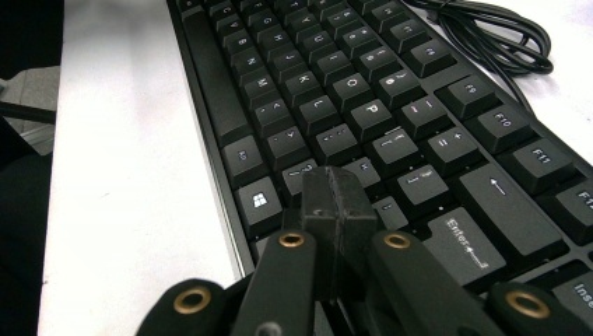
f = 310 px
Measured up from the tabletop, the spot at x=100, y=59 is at zero millimetres.
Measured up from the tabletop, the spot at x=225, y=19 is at eighteen millimetres.
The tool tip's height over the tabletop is twenty-four millimetres.
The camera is one hundred twenty-four millimetres above the tabletop.
